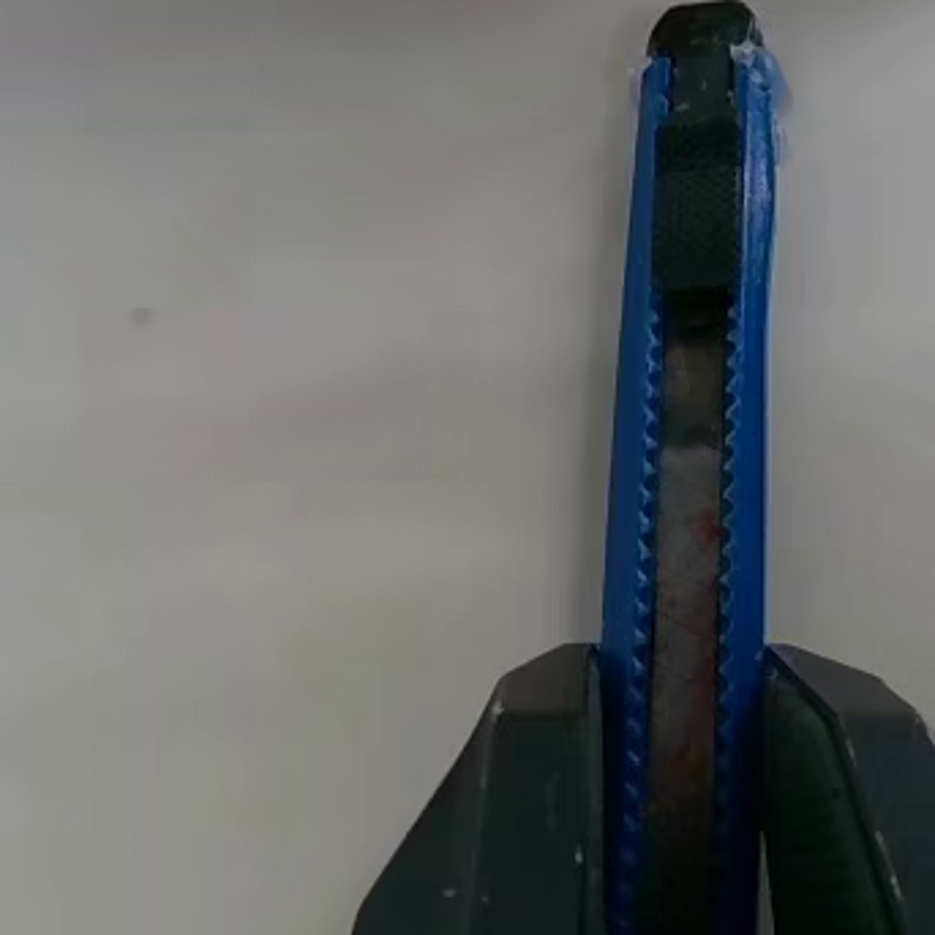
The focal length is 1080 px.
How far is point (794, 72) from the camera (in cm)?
11.9
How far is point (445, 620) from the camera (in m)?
0.111
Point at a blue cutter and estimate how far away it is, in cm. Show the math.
Location: (682, 475)
Edge pixels: (602, 591), (763, 595)
Apparent size = sqrt((763 - 602)^2 + (595 - 591)^2) = 161 px
Real size: about 1.5 cm
Depth = focal length * real size / apparent size = 1080 * 1.5 / 161 = 10.1 cm
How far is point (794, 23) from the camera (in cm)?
12.1
